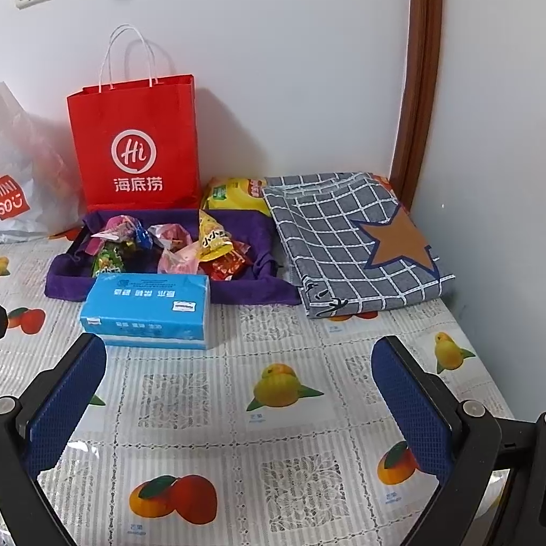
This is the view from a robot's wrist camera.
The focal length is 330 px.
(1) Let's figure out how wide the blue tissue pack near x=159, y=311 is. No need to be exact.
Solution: 9 cm
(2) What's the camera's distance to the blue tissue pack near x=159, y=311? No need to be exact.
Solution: 37 cm
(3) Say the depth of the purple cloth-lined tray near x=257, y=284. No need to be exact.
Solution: 45 cm
